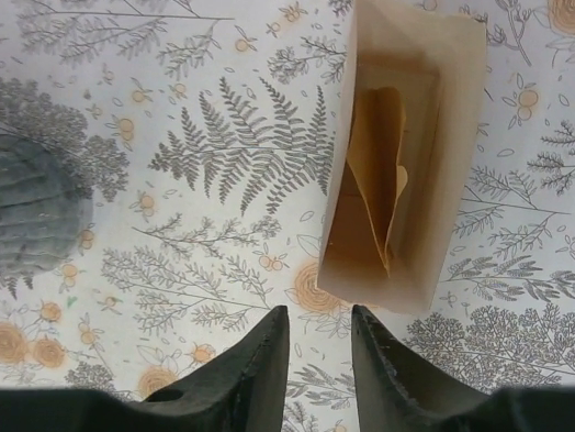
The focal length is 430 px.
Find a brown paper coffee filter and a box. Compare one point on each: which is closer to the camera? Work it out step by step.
Brown paper coffee filter: pixel (380, 114), depth ≈ 28.4 cm
Box: pixel (397, 183), depth ≈ 22.0 cm
Comparison: 22.0 < 28.4
Closer: box
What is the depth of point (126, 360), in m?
0.374
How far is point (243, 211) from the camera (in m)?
0.336
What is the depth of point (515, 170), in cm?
31.0
